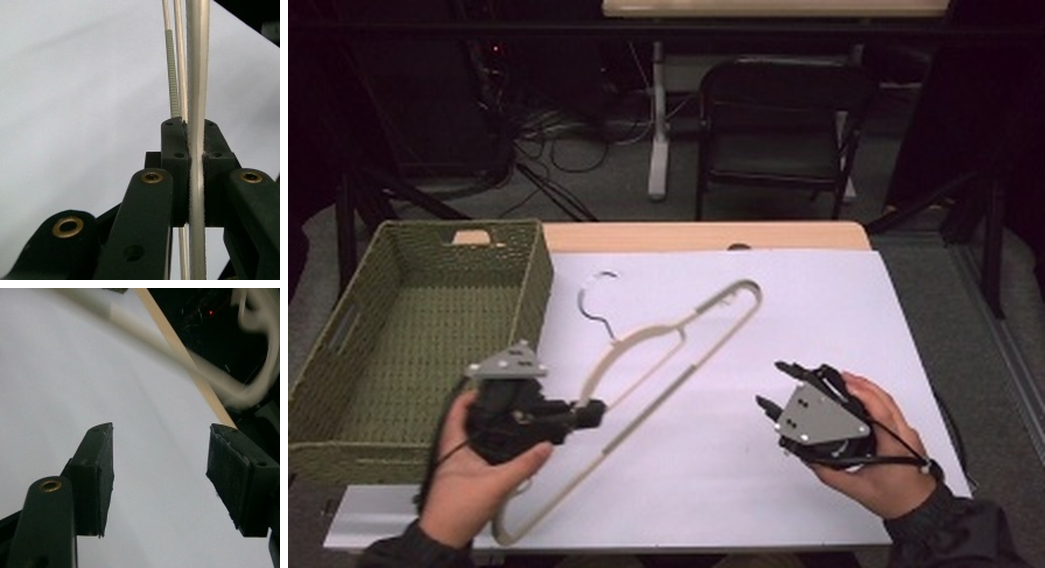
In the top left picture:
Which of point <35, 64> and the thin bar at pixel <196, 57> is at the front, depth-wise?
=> the thin bar at pixel <196, 57>
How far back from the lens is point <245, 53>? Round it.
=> 44 cm
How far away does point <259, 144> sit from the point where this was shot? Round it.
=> 34 cm
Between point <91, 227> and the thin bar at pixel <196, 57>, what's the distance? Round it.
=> 5 cm
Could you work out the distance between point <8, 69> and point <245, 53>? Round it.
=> 38 cm
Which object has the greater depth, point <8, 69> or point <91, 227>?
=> point <8, 69>
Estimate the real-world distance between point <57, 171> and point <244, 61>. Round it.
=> 36 cm
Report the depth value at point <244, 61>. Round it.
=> 43 cm
